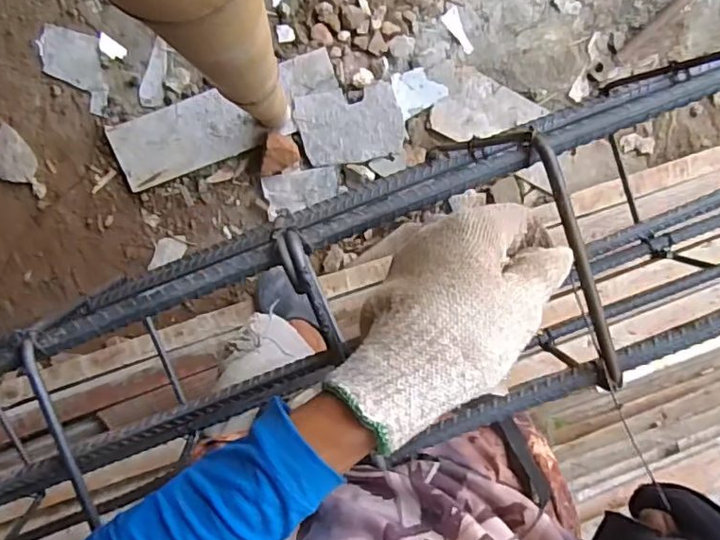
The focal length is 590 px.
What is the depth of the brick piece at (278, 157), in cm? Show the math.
Endpoints: (274, 132), (274, 175)
Physical size ≈ 9.9 cm
Size in the image = 175 − 132 = 43 px
Depth = focal length × physical size / size in the image = 590 × 9.9 / 43 = 135.8 cm
